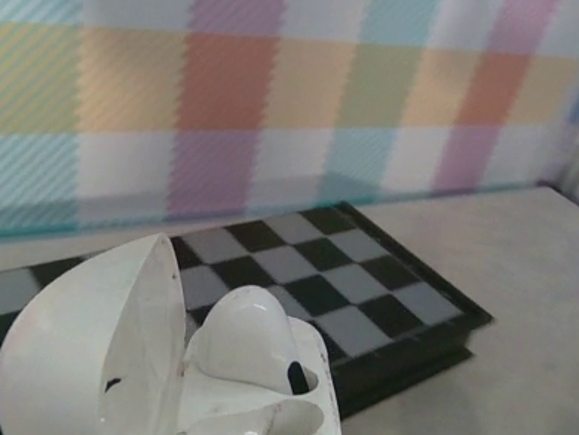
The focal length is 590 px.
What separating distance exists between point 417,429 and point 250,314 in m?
0.36

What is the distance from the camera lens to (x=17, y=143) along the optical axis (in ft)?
1.52

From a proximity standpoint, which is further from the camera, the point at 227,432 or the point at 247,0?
the point at 247,0

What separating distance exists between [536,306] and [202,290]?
0.34 metres

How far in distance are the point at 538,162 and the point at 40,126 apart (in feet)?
2.19

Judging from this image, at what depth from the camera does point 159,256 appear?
0.261 ft

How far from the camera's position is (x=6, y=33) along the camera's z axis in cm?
41.8

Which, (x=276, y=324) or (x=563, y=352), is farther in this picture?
(x=563, y=352)

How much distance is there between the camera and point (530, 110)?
77.4 cm

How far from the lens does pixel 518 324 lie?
20.95 inches

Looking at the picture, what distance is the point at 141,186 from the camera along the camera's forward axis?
21.31 inches

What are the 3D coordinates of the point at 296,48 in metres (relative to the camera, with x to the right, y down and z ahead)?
(0.005, -0.154, 0.548)

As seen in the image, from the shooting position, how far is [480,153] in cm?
76.8

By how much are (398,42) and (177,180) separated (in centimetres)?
26.1

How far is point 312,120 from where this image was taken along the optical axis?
0.60m

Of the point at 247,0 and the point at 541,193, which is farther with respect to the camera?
the point at 541,193

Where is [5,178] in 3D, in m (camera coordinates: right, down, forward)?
(-0.236, -0.032, 0.472)

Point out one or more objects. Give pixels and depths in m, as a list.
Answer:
- board (373, 291): 0.449 m
